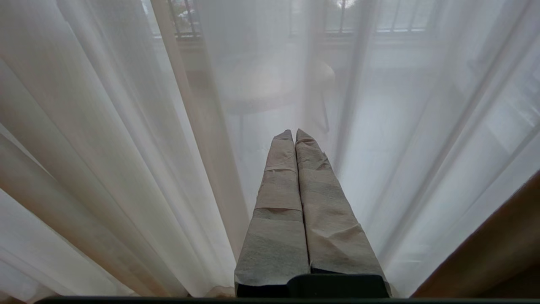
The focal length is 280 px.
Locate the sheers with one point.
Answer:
(126, 126)

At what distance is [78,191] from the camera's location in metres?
0.49

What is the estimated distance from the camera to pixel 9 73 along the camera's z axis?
0.35 m

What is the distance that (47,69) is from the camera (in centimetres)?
36.7

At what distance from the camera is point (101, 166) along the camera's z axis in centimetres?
48.5

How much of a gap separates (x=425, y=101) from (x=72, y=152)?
59.8 cm

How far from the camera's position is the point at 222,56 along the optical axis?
40.7 cm

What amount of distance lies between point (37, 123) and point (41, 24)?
0.14 meters

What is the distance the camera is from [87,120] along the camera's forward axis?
0.43 m

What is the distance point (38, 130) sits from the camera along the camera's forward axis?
40.5 cm

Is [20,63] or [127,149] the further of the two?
[127,149]

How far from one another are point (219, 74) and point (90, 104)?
0.20 meters

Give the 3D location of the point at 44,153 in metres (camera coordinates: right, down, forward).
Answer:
(-0.355, -0.005, 0.426)

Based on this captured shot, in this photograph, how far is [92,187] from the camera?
19.80 inches

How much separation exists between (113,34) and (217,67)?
0.476 ft

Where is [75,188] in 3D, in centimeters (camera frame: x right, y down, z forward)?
(-34.8, 5.6, 48.5)
